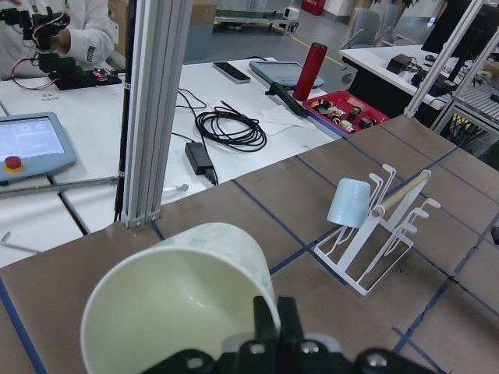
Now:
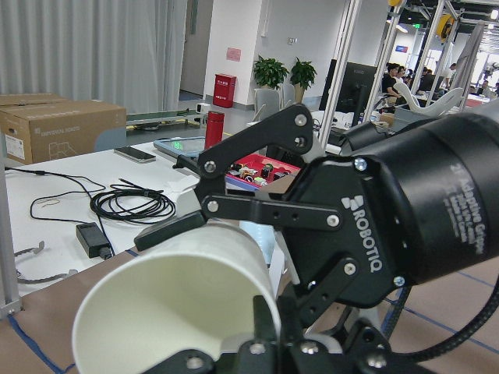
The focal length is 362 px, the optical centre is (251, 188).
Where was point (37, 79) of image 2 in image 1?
out of view
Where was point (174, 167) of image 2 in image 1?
[266, 93]
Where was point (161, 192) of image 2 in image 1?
[255, 120]
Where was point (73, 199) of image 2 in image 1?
[180, 114]
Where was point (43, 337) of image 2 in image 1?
hidden
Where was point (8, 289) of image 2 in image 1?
[155, 200]
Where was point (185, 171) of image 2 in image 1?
[277, 100]
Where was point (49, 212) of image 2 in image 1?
hidden
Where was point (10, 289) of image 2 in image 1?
[156, 200]
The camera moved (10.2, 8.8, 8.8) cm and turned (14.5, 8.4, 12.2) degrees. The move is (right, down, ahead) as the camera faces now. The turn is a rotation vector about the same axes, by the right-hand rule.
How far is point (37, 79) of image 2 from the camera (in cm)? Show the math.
Same point in image 1: out of view, so can't triangulate
Depth: about 325.0 cm
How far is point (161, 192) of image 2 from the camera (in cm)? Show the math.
Same point in image 1: (255, 120)
Lens distortion: small
Corrected for the turn = (255, 120) rotated by (-14.5, -8.4, -12.2) degrees = (197, 218)
Disparity in x = 197 - 161 = 36 px
Pixels from centre = 197 - 251 = -54 px
Depth = (focal length * move right - pixels from centre * move ahead) / disparity = (362 * 10.2 - (-54) * 8.8) / 36 = (3692.4 - (-475.2)) / 36 = 4167.6 / 36 = 115.8 cm
